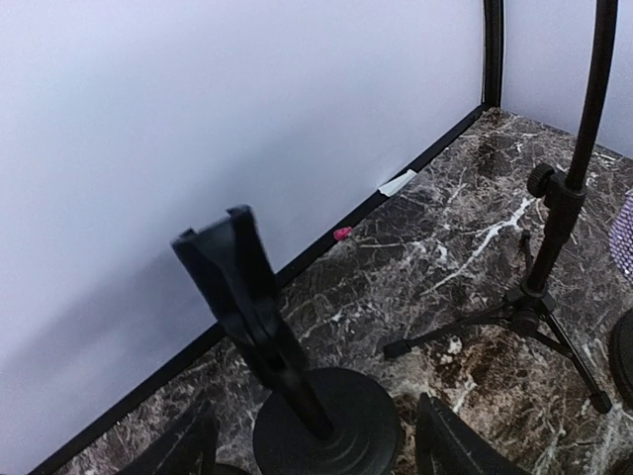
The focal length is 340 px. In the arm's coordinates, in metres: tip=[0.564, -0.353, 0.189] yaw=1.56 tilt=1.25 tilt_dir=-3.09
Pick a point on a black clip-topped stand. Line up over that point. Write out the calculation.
Black clip-topped stand: at (328, 420)
Where the gripper would land: below the picture
Error right in the picture ≈ -0.015 m
Error up in the picture ≈ 0.037 m
Picture right, in the arm's axes = (cos(yaw), sin(yaw)) = (cos(1.56), sin(1.56)) = (0.011, 1.000)
Picture up, in the arm's axes = (-sin(yaw), cos(yaw)) = (-1.000, 0.011)
Move = error right × picture right + error up × picture up = -0.015 × (0.011, 1.000) + 0.037 × (-1.000, 0.011) = (-0.037, -0.015) m
Goal = tip + move = (0.564, -0.353) + (-0.037, -0.015) = (0.527, -0.368) m
Distance to move = √((-0.037)² + (-0.015)²) = 0.040 m
Lined up before the move (within 0.02 m)? 0.040 ≥ 0.02, so no
